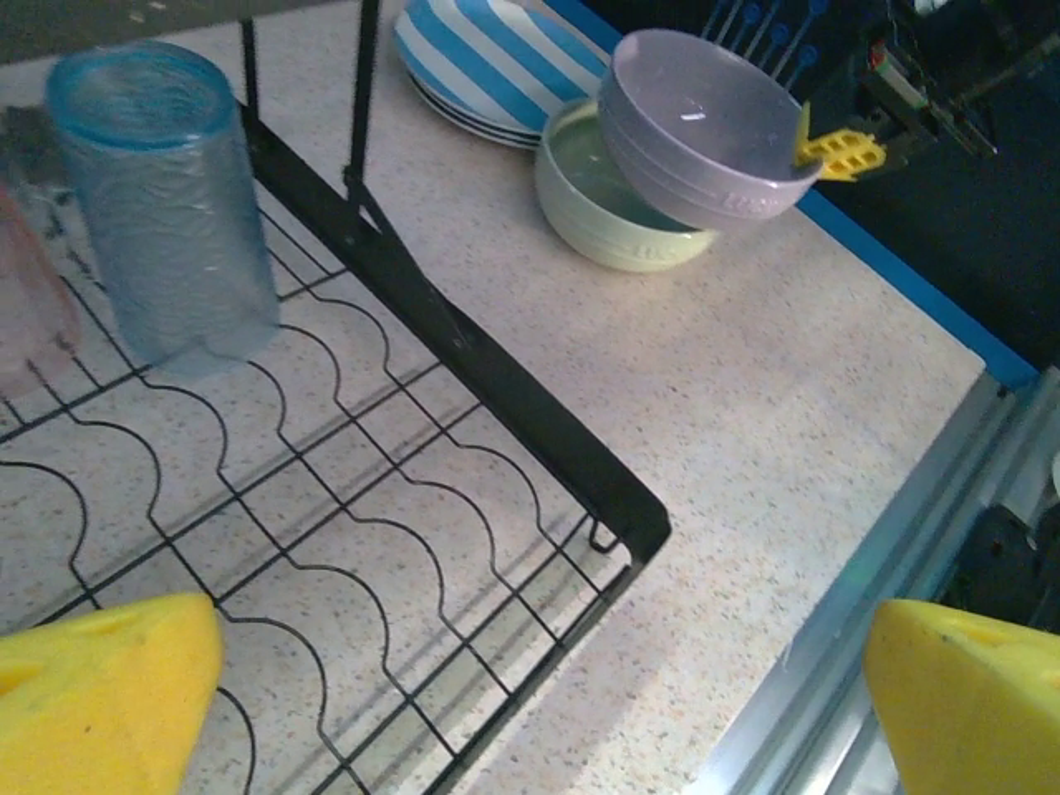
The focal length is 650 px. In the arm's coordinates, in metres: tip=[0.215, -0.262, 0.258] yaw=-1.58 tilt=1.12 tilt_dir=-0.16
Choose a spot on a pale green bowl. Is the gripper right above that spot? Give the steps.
Pale green bowl: pixel (613, 232)
Going straight down, the gripper lands at: (380, 783)
Offset right in the picture ≈ 0.108 m
Offset up in the picture ≈ 0.332 m
Picture right, in the arm's axes = (cos(yaw), sin(yaw)) = (cos(-1.58), sin(-1.58)) = (-0.009, -1.000)
Picture up, in the arm's axes = (-sin(yaw), cos(yaw)) = (1.000, -0.009)
Move = offset right × picture right + offset up × picture up = 0.108 × (-0.009, -1.000) + 0.332 × (1.000, -0.009) = (0.331, -0.111) m
New position = tip + move = (0.215, -0.262) + (0.331, -0.111) = (0.546, -0.373) m
Distance to move = √(0.331² + (-0.111)²) = 0.349 m
Lined up (within 0.02 m)? 0.349 ≥ 0.02, so no
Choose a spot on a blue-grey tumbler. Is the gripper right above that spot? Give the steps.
Blue-grey tumbler: pixel (158, 199)
Going straight down, the gripper lands at: (380, 783)
Offset right in the picture ≈ -0.129 m
Offset up in the picture ≈ 0.188 m
Picture right, in the arm's axes = (cos(yaw), sin(yaw)) = (cos(-1.58), sin(-1.58)) = (-0.009, -1.000)
Picture up, in the arm's axes = (-sin(yaw), cos(yaw)) = (1.000, -0.009)
Move = offset right × picture right + offset up × picture up = -0.129 × (-0.009, -1.000) + 0.188 × (1.000, -0.009) = (0.189, 0.127) m
New position = tip + move = (0.215, -0.262) + (0.189, 0.127) = (0.404, -0.135) m
Distance to move = √(0.189² + 0.127²) = 0.228 m
Lined up (within 0.02 m)? 0.228 ≥ 0.02, so no
